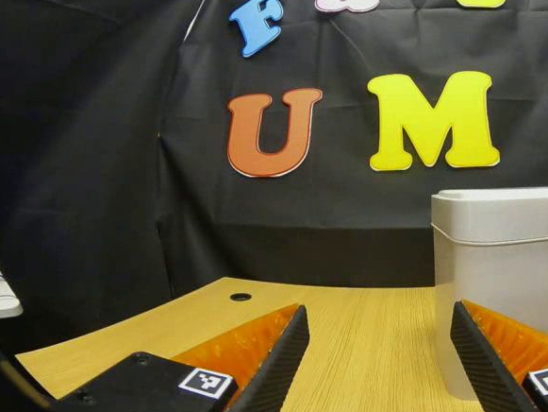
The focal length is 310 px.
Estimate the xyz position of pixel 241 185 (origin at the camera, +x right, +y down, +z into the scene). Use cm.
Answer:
(-9.3, -6.3, 85.4)

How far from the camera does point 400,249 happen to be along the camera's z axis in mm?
653

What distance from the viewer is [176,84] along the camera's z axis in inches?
38.15

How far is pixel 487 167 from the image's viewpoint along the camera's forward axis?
599 mm

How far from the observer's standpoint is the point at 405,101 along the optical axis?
0.685 meters

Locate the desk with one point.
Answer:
(369, 366)

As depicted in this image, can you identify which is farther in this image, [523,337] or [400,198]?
[400,198]

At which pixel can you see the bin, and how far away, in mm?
(523, 281), 190 mm

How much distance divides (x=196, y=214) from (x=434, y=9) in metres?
1.020

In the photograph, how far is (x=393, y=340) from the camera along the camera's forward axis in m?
0.429

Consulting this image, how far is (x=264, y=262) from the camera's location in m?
0.810

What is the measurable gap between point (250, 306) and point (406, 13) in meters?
1.007

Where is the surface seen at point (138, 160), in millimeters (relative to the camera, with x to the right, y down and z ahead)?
(-449, -147, 891)

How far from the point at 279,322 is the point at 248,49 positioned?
40.72 inches

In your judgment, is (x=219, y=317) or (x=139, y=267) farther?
(x=139, y=267)

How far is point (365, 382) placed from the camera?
33.3cm

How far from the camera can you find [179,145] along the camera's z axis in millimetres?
932

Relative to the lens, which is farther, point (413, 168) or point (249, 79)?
point (249, 79)

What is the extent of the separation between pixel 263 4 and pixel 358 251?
41.16 inches
